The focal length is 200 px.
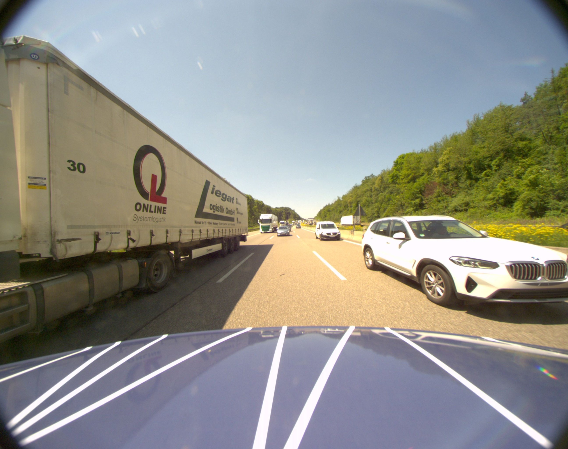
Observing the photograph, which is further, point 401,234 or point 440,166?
point 440,166

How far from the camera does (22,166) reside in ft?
8.14

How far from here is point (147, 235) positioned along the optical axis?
4.45 meters

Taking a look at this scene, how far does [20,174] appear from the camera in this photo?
2423mm

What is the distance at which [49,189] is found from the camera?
2.66 metres

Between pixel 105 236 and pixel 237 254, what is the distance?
8.65 metres

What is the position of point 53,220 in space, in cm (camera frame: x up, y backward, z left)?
(9, -270, 313)

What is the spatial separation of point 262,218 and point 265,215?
1.81 m

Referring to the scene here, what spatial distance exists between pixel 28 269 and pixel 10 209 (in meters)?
0.76

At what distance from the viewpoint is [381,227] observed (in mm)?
6043

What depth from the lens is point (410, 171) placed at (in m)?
62.9

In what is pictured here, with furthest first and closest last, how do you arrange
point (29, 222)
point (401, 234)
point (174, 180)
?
point (401, 234) → point (174, 180) → point (29, 222)

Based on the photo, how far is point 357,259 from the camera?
7.44m

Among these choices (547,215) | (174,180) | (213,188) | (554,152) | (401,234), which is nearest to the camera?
(174,180)

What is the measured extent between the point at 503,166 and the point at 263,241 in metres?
44.8

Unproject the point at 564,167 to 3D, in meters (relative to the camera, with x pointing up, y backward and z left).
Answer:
(7.29, -24.55, -34.43)

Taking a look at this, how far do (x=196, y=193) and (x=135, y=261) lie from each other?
3062mm

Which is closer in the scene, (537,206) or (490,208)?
(537,206)

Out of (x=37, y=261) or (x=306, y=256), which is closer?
(x=37, y=261)

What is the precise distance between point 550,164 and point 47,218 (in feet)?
159

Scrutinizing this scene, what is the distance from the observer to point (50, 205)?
8.78 feet

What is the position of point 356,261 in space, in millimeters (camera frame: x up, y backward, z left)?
(-1332, -7553, -2711)

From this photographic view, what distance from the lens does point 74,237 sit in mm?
2937
